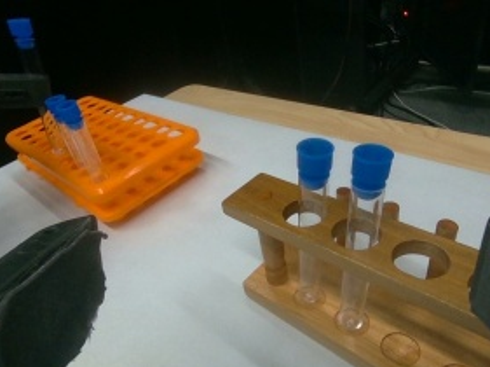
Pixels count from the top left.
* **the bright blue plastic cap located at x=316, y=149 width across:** 14 mm
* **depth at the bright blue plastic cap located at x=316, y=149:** 165 mm
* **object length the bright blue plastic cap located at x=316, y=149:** 22 mm
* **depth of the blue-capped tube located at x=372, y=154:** 154 mm
